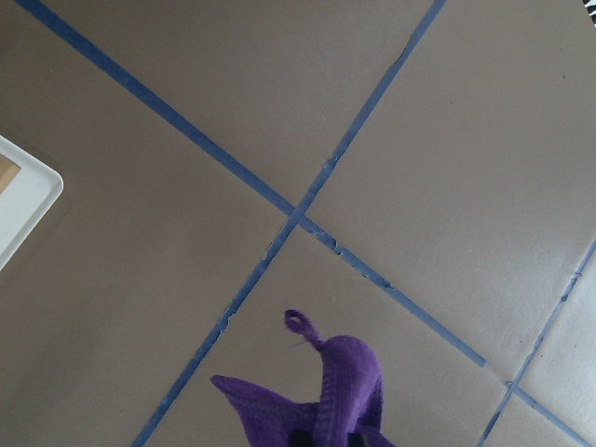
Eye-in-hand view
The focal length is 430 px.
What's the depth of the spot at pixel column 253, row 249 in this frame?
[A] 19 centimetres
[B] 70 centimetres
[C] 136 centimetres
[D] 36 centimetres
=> D
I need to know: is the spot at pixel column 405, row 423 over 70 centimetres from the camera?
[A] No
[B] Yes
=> A
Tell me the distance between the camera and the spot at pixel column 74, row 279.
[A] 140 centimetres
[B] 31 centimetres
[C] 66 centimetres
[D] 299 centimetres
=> B
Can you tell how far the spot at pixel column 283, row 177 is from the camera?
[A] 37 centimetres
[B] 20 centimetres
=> A
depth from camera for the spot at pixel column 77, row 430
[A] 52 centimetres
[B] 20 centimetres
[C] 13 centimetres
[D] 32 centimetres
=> D
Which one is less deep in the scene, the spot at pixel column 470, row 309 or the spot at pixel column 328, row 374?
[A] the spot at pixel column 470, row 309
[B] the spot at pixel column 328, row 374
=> B
